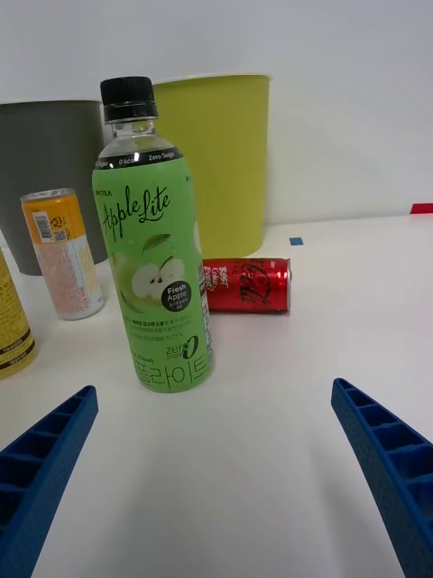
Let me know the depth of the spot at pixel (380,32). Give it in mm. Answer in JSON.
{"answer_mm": 524}
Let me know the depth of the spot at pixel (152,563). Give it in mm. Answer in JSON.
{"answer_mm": 163}
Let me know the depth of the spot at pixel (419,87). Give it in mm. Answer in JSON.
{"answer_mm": 554}
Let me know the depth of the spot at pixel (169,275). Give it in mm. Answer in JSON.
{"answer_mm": 224}
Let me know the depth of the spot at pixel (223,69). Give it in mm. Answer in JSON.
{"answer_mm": 554}
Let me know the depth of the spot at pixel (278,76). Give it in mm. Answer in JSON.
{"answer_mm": 555}
